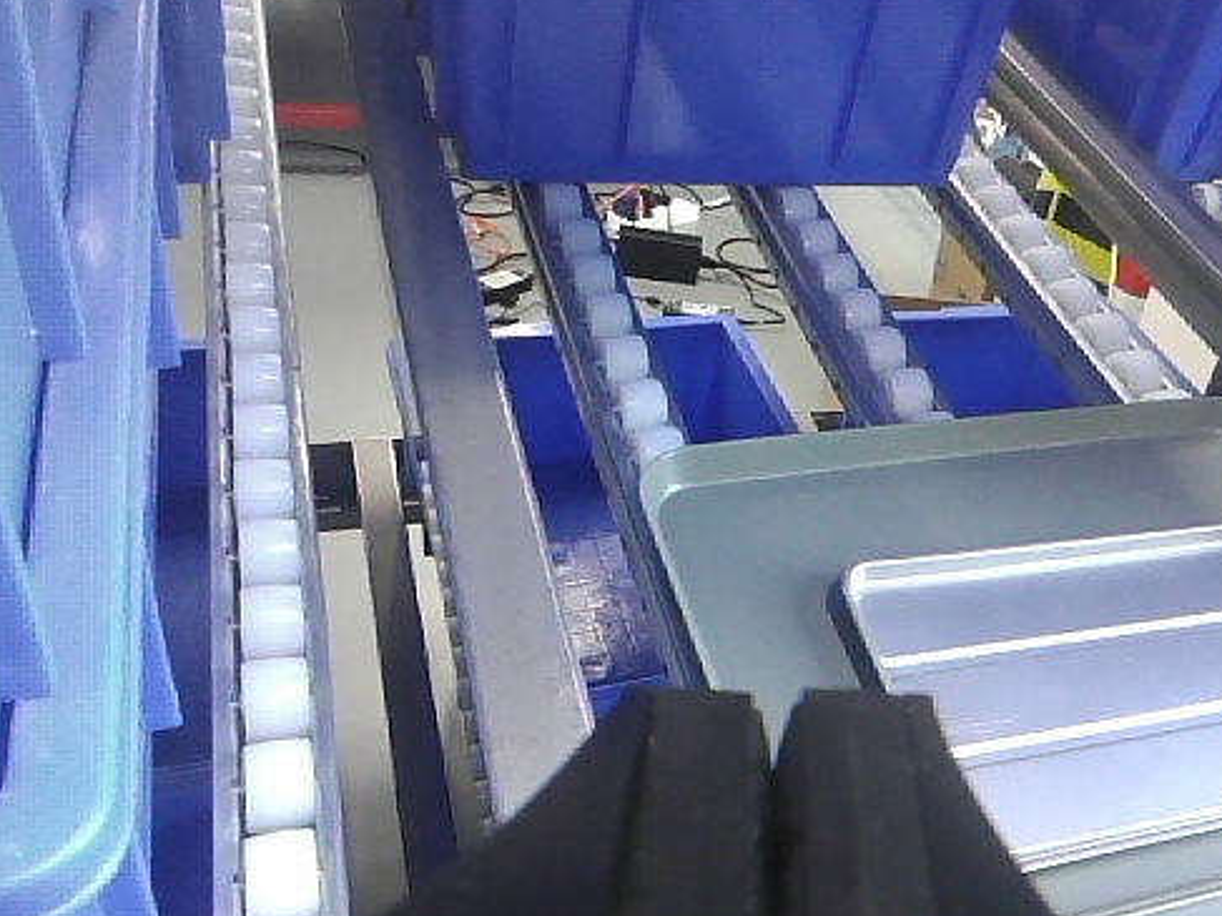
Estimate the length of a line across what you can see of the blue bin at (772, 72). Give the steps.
Real size: about 29.9 cm
Endpoints: (437, 72), (984, 72)
Size in pixels = 984 - 437 = 547 px
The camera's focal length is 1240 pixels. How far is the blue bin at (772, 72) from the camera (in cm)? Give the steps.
Depth = focal length * real size / size in pixels = 1240 * 29.9 / 547 = 67.8 cm
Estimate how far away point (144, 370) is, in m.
0.324
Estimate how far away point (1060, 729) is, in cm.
45.7
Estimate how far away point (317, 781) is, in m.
0.418
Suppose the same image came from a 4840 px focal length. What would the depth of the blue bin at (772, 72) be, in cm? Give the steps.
Depth = focal length * real size / size in pixels = 4840 * 29.9 / 547 = 264.6 cm
